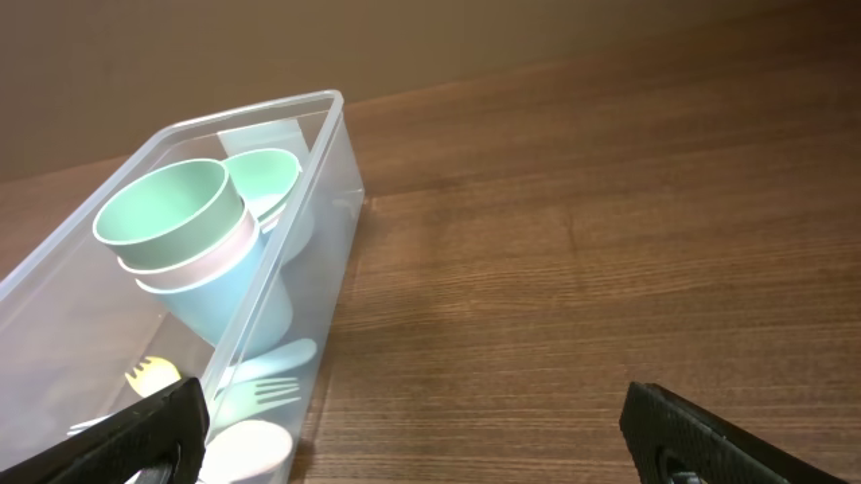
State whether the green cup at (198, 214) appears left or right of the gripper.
left
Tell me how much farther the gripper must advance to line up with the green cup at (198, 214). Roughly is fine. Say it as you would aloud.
fourteen centimetres
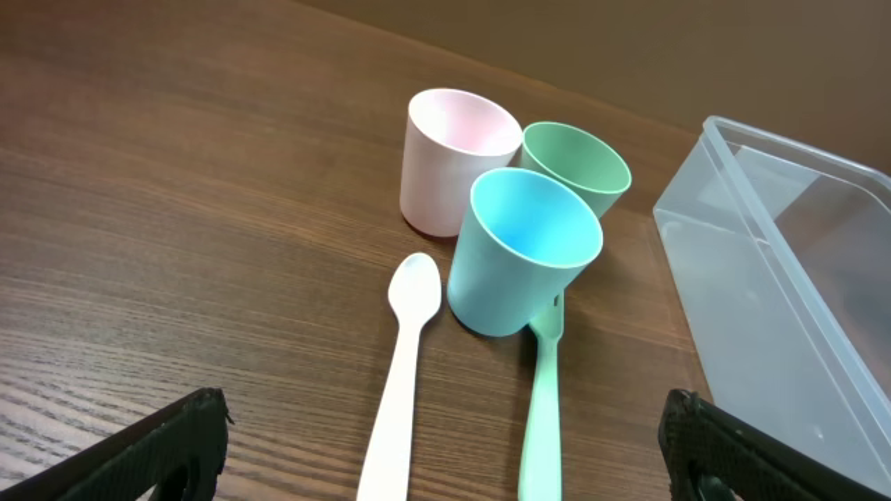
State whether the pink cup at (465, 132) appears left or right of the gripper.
right
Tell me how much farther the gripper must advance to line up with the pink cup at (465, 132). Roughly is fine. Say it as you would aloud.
twenty-six centimetres
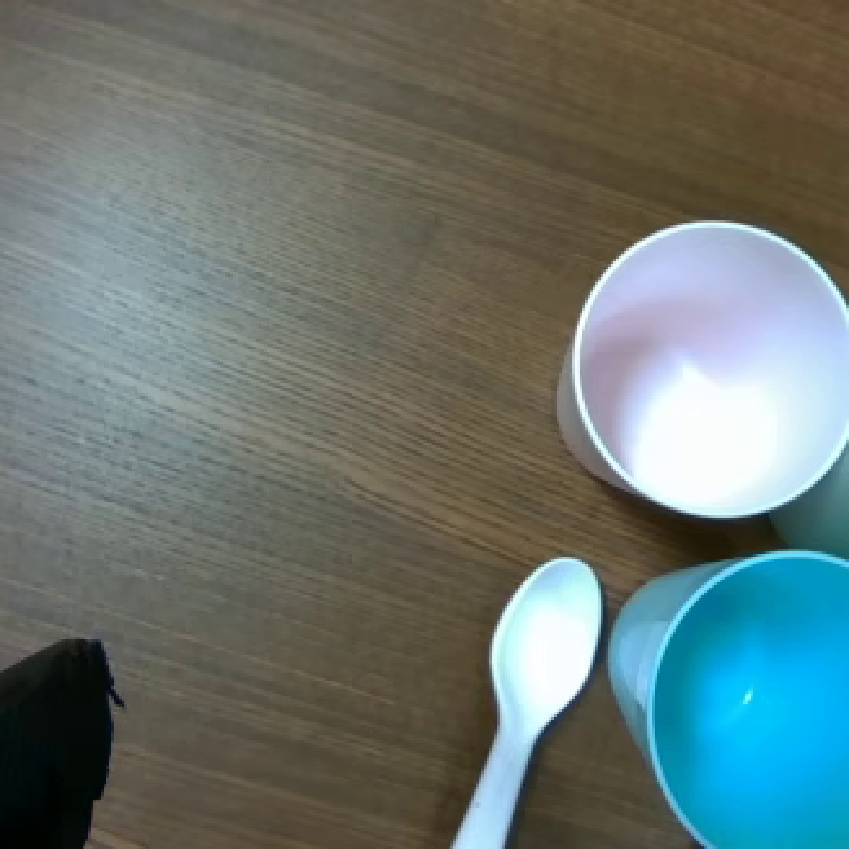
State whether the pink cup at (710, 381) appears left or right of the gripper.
right
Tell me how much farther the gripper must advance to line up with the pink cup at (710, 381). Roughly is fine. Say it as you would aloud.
nineteen centimetres
